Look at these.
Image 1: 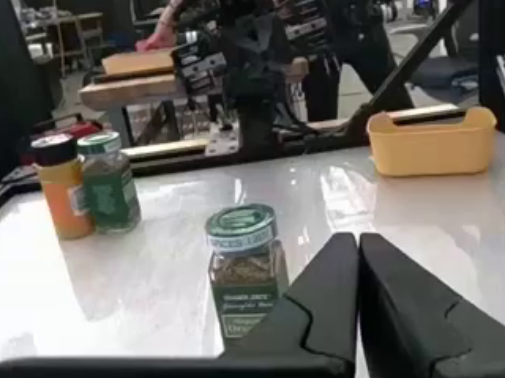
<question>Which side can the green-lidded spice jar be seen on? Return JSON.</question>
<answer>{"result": "left"}</answer>
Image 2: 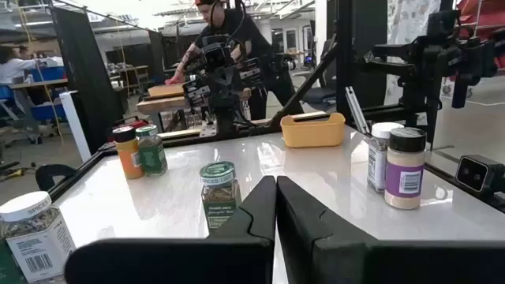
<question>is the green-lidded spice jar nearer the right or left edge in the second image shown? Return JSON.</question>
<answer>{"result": "left"}</answer>
